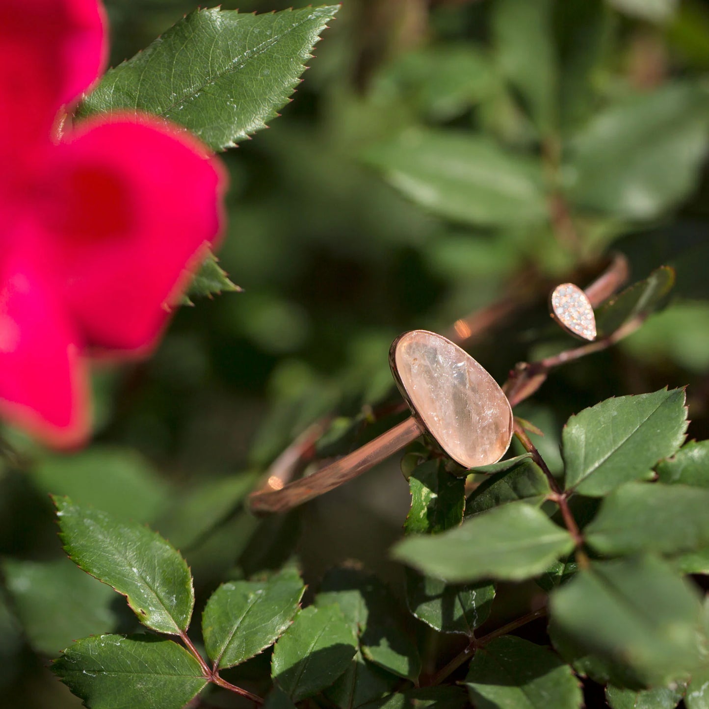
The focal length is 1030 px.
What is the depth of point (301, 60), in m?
0.145
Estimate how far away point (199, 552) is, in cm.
19.2
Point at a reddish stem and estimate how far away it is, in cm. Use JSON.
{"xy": [484, 642], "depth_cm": 13.2}
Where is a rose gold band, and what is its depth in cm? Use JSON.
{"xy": [377, 447], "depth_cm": 13.5}
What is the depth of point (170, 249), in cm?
11.6
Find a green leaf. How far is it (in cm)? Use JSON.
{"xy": [216, 71], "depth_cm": 14.6}
